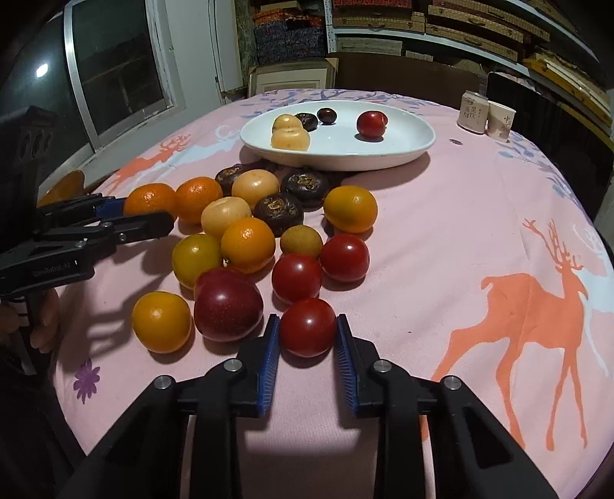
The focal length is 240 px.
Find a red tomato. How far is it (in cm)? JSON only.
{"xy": [308, 326], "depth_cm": 10.6}
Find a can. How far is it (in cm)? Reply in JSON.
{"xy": [474, 111], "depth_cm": 32.3}
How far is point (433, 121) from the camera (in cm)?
38.1
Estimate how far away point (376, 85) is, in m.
1.033
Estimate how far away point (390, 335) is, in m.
0.123
